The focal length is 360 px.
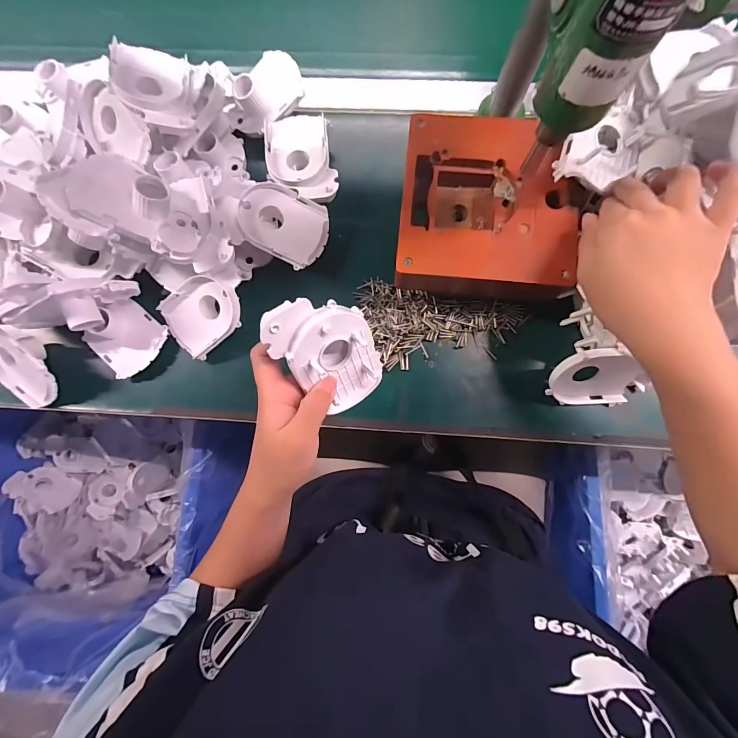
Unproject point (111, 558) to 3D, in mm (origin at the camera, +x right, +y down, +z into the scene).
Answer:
(-499, 366, 701)

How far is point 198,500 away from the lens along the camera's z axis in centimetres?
52.1

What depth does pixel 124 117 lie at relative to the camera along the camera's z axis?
0.33 m

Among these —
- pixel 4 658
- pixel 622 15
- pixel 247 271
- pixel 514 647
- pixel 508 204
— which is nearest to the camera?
pixel 622 15

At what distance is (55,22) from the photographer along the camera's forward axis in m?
1.10

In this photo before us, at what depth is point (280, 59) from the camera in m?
0.37

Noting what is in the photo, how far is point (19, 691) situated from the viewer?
0.48 meters

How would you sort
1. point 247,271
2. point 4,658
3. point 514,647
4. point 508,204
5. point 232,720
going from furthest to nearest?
point 4,658 → point 247,271 → point 508,204 → point 514,647 → point 232,720

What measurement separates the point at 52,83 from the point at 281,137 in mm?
246

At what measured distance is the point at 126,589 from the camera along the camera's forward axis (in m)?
0.62

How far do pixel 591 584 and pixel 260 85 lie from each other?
721 millimetres

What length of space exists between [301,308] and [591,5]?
0.674 feet

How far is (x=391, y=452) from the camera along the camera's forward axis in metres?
0.57

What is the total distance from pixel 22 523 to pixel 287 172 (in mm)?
741

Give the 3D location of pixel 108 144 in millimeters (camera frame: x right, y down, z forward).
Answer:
(-257, -222, 357)

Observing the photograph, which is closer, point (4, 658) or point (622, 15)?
point (622, 15)

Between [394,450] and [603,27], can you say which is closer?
[603,27]

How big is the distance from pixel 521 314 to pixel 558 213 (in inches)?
3.84

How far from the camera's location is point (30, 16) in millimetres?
1058

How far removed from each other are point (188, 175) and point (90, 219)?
0.363 ft

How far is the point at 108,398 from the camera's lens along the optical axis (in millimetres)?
382

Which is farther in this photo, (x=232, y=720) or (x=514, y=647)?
(x=514, y=647)

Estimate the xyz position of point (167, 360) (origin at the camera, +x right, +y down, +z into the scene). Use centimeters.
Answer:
(-21.1, -0.9, 37.9)
